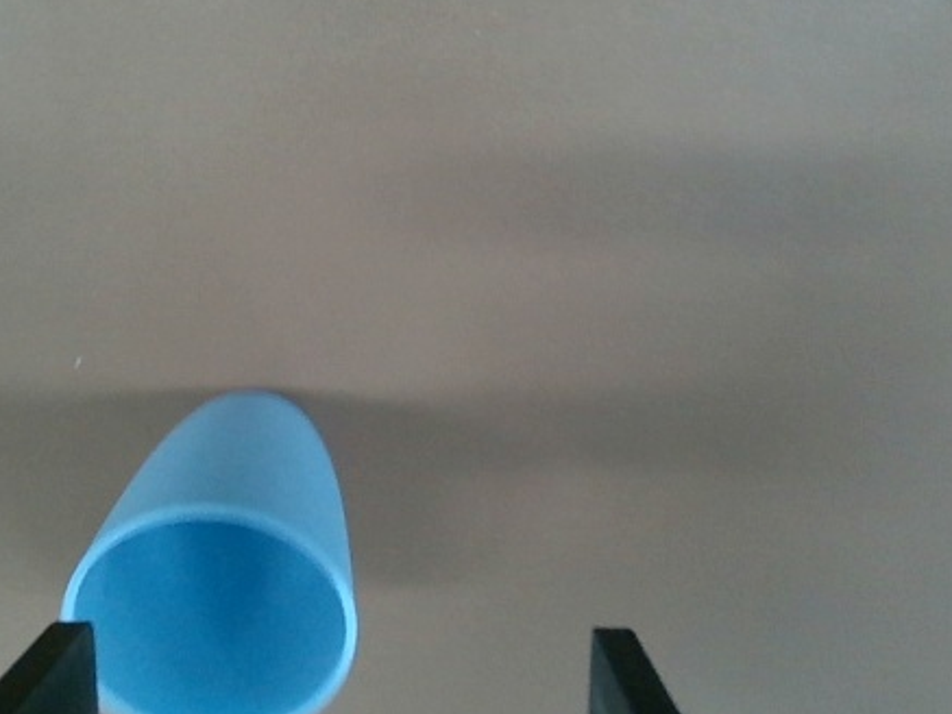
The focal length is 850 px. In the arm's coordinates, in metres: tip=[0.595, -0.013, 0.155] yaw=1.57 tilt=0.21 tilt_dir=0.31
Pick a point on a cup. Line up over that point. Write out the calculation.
Cup: pixel (210, 586)
Where the gripper would land: (345, 368)
Gap right in the picture ~ -0.049 m
Gap up in the picture ~ -0.064 m
Picture right, in the arm's axes = (cos(yaw), sin(yaw)) = (cos(1.57), sin(1.57)) = (0.001, 1.000)
Picture up, in the arm's axes = (-sin(yaw), cos(yaw)) = (-1.000, 0.001)
Move = gap right * picture right + gap up * picture up = -0.049 * (0.001, 1.000) + (-0.064) * (-1.000, 0.001) = (0.064, -0.049) m
Goal = tip + move = (0.595, -0.013) + (0.064, -0.049) = (0.659, -0.062) m
Distance to move = sqrt(0.064**2 + (-0.049)**2) = 0.081 m
Already lined up (within 0.02 m)? 0.081 >= 0.02, so no
